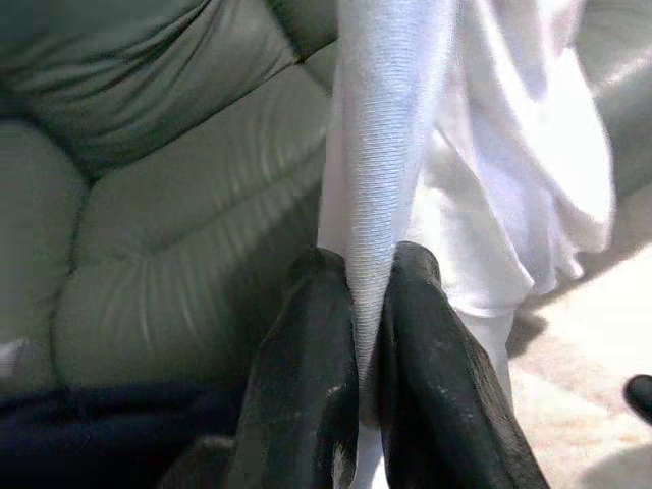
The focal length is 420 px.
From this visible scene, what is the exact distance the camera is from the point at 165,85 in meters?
0.750

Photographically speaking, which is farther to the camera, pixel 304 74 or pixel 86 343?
pixel 304 74

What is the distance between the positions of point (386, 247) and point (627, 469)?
77.5 centimetres

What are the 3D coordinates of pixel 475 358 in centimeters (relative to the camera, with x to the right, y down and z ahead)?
(2.1, 1.7, 6.0)

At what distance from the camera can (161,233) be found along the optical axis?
0.644 metres

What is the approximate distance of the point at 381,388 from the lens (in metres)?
0.069

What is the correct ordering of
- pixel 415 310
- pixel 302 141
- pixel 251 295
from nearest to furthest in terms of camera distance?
pixel 415 310 → pixel 251 295 → pixel 302 141

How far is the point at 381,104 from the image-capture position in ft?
0.211

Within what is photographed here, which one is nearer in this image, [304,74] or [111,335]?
[111,335]

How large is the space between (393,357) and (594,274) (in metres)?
0.853

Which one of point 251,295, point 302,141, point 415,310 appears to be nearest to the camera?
point 415,310

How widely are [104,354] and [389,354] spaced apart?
568 millimetres

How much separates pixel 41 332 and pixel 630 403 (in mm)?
884

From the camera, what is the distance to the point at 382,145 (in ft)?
0.214

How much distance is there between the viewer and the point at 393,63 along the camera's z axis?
63 millimetres

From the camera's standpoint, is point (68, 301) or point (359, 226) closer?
point (359, 226)

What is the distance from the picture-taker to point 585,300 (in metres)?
0.748

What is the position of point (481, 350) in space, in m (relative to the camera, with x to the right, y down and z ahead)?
(0.023, 0.017, 0.064)

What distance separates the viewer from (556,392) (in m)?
0.689

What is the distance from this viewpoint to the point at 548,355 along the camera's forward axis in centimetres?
72.1

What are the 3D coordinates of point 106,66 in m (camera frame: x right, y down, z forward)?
(-0.391, -0.309, 0.715)

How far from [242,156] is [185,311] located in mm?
278

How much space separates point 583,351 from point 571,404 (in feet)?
0.309
